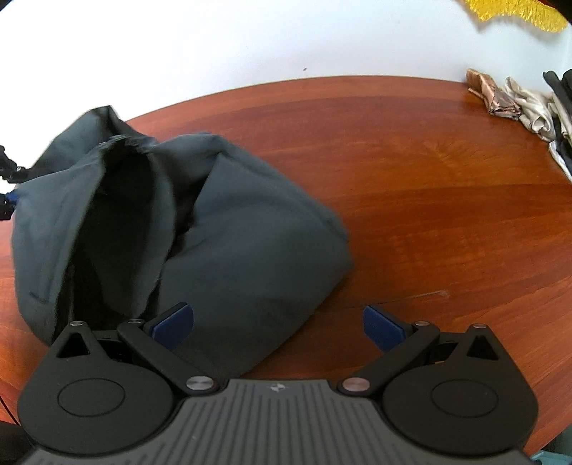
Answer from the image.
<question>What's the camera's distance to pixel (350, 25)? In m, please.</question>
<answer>0.429</answer>
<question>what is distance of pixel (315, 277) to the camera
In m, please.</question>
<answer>0.228</answer>
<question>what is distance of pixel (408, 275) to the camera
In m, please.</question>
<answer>0.248</answer>
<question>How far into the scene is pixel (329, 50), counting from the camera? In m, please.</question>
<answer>0.481</answer>
